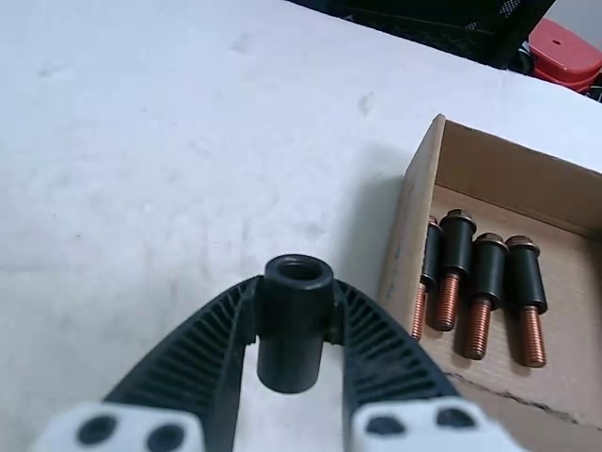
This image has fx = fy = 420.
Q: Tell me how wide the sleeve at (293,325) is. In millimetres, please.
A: 23 millimetres
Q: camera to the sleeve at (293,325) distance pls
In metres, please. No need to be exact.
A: 0.12 metres
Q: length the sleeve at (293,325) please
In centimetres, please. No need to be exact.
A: 4 centimetres
